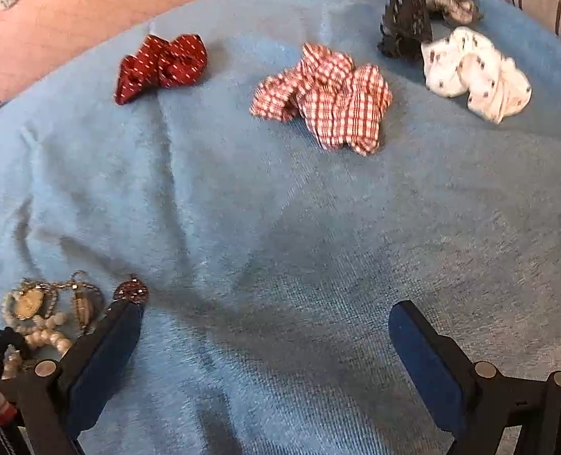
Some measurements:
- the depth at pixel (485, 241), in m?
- roughly 0.130 m
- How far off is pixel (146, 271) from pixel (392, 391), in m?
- roughly 0.131 m
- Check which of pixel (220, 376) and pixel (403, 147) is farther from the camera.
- pixel (403, 147)
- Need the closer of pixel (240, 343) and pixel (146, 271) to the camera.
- pixel (240, 343)
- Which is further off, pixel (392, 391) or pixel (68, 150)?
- pixel (68, 150)
